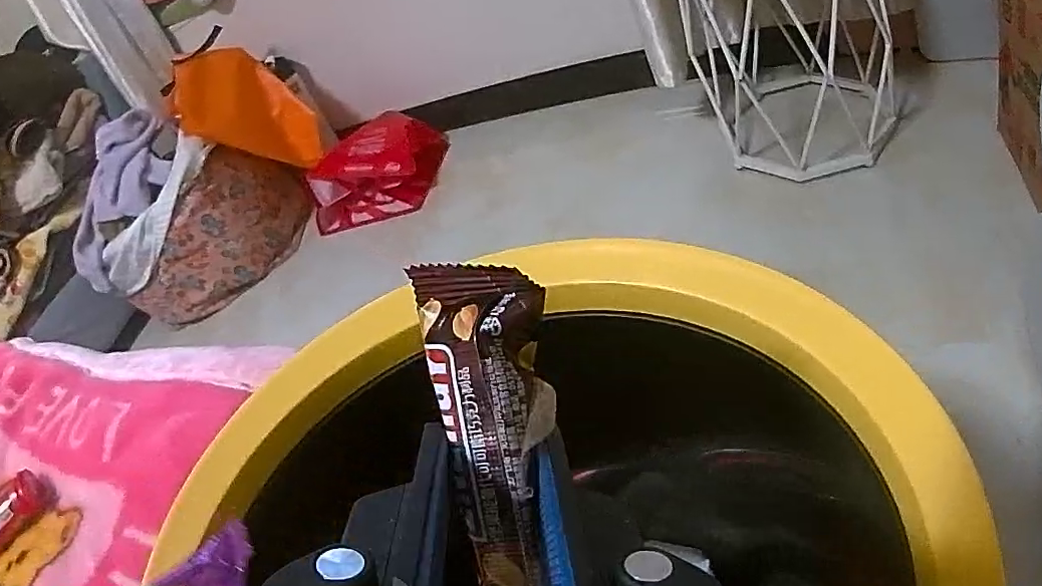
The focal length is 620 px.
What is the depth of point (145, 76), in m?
1.577
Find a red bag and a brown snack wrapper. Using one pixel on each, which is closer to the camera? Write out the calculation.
Red bag: pixel (383, 168), depth ~ 143.9 cm
Brown snack wrapper: pixel (479, 312), depth ~ 11.8 cm
Depths: 11.8 < 143.9
Closer: brown snack wrapper
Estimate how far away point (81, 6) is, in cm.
136.5
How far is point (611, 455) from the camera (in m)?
0.258
